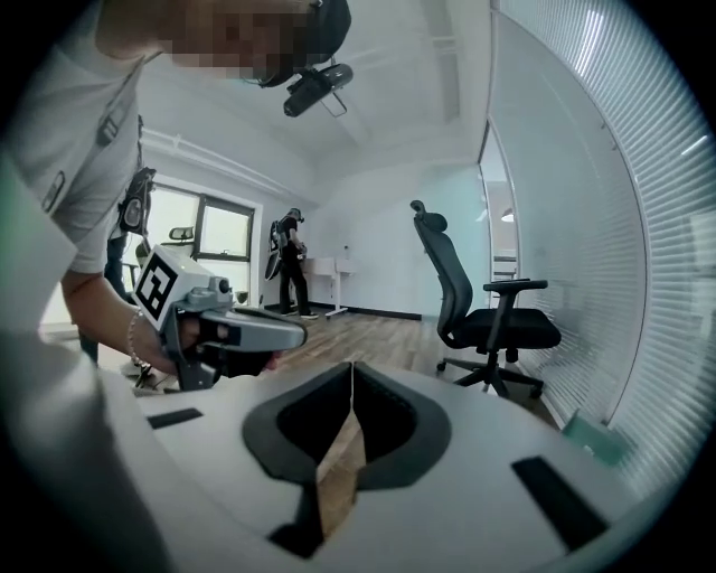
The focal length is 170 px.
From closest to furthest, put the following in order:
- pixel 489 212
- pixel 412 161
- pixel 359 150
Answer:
pixel 489 212 → pixel 412 161 → pixel 359 150

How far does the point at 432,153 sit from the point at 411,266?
74.88 inches

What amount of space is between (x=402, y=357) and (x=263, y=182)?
9.616 ft

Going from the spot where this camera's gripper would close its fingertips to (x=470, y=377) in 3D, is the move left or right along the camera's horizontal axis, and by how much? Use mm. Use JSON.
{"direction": "right", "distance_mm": 598}

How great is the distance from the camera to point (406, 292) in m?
2.48

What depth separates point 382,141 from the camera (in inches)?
101.73

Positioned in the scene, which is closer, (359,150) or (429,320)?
(429,320)

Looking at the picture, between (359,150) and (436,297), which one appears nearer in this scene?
(436,297)

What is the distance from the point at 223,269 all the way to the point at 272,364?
2.92 m

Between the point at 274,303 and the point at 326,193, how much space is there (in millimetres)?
2371

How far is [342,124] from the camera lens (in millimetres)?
2258

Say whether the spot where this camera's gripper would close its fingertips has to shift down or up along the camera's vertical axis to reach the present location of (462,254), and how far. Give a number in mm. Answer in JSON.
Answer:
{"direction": "up", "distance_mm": 433}

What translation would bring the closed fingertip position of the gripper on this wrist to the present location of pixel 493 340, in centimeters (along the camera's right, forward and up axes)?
(53.7, 42.5, -17.5)

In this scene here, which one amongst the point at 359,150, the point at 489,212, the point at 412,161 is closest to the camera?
the point at 489,212

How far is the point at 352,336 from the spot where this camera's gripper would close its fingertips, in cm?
177.1

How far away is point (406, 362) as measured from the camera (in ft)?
3.98

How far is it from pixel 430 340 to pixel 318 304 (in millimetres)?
2244

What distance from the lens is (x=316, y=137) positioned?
2.65 m

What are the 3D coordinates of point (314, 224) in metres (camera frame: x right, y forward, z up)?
(-0.850, 3.223, 1.156)

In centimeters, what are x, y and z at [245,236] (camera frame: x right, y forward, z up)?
(-196.1, 259.4, 79.7)

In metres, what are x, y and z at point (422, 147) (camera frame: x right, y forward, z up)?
(1.080, 2.268, 2.250)

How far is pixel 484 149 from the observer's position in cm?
153.1

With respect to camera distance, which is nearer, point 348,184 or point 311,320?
point 311,320

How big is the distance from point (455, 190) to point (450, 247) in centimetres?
169.7

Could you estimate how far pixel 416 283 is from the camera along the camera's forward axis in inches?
94.81

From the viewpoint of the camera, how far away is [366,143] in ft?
8.94

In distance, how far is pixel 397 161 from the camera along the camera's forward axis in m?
2.46
